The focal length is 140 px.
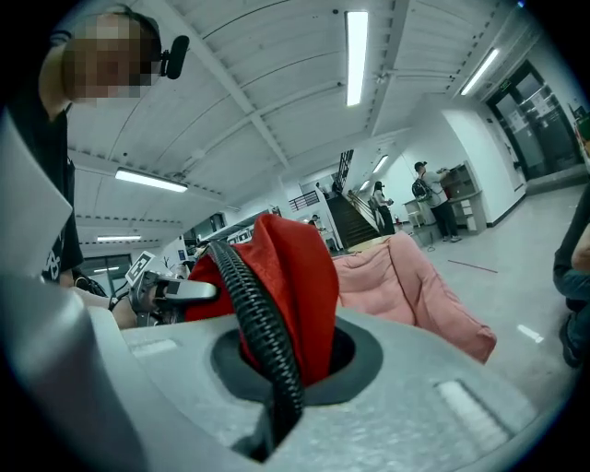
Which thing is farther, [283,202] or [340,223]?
[340,223]

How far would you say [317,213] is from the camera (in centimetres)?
494.7

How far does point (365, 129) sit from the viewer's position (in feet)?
8.563

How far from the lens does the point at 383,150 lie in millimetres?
3753

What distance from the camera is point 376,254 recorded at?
732 millimetres

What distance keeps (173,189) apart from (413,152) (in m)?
5.371

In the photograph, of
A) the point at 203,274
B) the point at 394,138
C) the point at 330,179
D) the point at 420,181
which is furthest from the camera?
the point at 330,179

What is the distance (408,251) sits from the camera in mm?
609

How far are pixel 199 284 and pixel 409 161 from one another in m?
4.800

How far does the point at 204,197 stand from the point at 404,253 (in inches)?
144.66

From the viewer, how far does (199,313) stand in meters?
0.147

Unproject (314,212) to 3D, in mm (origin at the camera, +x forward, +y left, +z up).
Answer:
(4967, -603, 759)

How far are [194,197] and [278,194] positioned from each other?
2.096 metres

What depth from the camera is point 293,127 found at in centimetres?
212.3

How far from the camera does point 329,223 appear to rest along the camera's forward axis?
487.9cm

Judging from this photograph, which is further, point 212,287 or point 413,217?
point 413,217

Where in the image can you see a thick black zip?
[258, 323]

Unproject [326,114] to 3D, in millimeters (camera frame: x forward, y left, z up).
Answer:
(1998, -504, 2091)
